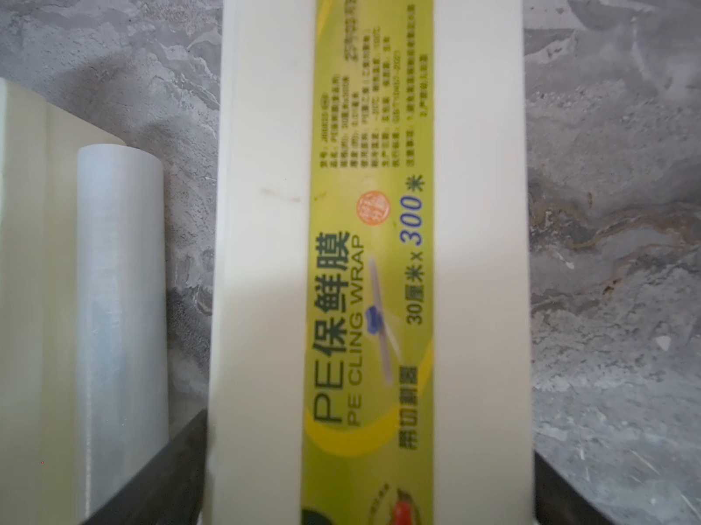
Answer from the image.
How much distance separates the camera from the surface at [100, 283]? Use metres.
Around 0.179 m.

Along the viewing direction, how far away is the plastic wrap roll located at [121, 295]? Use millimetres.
Around 181 mm.

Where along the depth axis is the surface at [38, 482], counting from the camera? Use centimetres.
Around 16.0 cm.

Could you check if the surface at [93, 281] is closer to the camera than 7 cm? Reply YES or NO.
NO.

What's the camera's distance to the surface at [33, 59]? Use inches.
Around 11.5 in.

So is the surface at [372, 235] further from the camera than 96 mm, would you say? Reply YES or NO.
NO.

